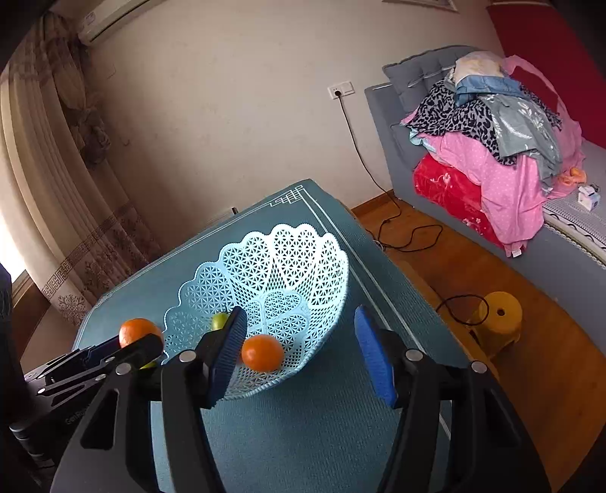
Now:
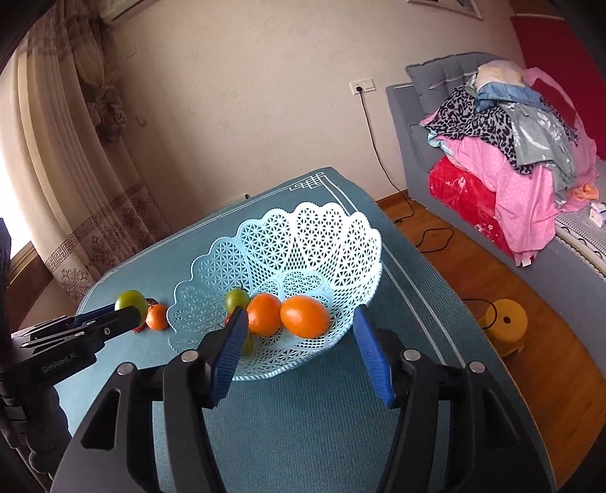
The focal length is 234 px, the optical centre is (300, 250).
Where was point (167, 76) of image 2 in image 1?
[148, 94]
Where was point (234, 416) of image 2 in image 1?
[227, 430]
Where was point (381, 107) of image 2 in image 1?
[361, 110]
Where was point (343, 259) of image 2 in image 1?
[318, 278]
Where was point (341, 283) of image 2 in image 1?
[317, 302]
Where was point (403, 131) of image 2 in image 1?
[385, 132]
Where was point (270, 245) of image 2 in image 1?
[251, 267]
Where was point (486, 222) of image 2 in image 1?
[474, 215]
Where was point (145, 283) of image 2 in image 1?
[139, 307]
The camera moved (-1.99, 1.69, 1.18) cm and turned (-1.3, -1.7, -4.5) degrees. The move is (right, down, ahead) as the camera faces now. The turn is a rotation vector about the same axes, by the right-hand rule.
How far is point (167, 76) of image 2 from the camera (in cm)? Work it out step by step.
Same point in image 1: (148, 94)
Lens distortion: too large to triangulate
Depth by eye ≈ 94.8 cm
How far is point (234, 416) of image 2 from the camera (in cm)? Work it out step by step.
Same point in image 1: (227, 430)
Lens distortion: too large to triangulate
Depth by eye ≈ 15.9 cm
